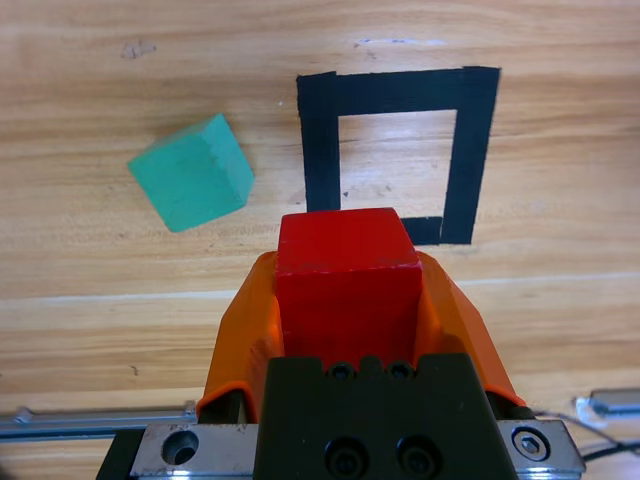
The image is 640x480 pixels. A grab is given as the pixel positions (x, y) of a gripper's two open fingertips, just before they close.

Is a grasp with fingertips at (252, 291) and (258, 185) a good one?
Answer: No

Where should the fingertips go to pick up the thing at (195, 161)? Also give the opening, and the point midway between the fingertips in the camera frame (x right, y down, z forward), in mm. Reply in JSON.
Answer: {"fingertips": [[157, 116], [253, 202]], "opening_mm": 64, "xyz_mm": [-58, -42, 205]}

